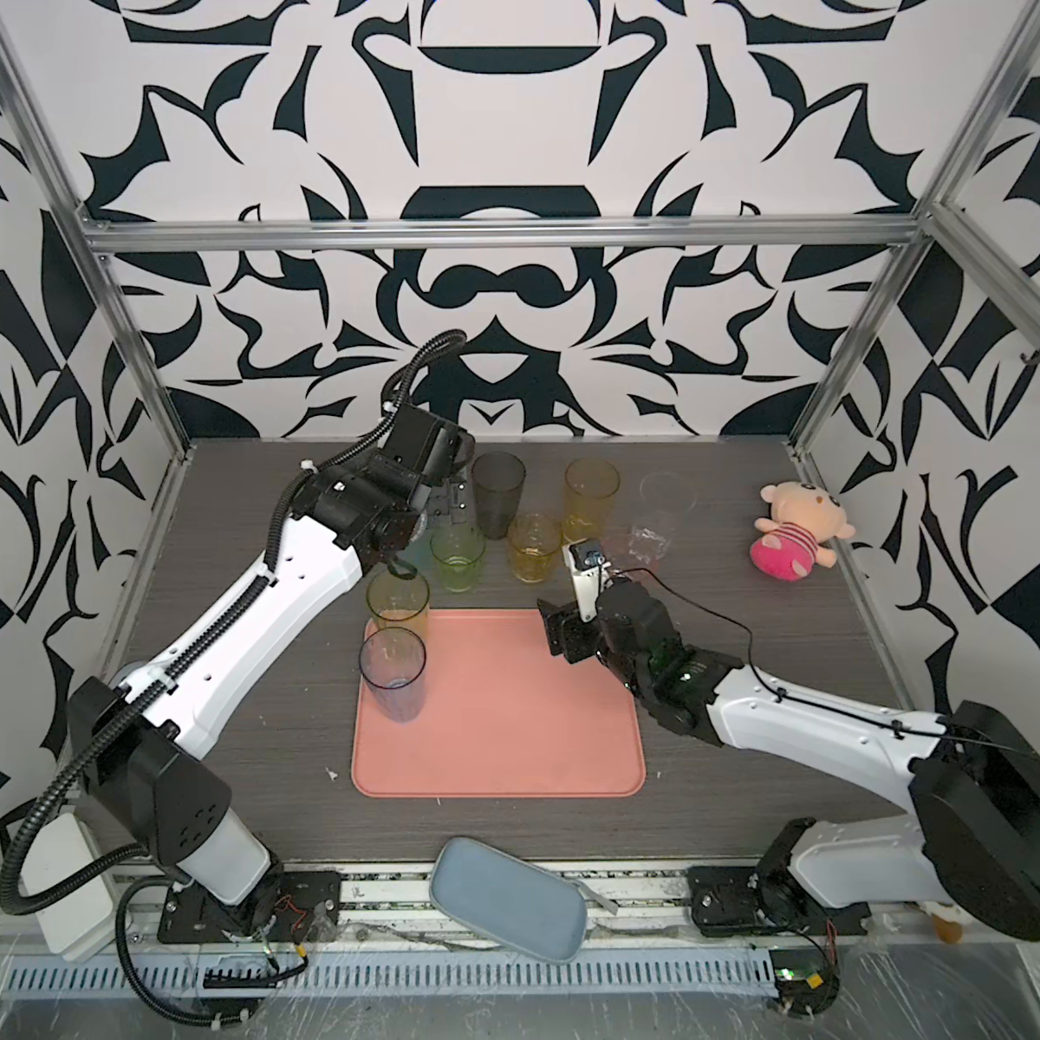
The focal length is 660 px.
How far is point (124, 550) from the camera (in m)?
1.100
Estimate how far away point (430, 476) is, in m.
0.590
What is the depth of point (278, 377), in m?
1.157
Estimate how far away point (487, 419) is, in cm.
126.3
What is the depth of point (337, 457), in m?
0.580
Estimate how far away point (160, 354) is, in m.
1.138
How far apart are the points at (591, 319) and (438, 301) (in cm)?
25.8
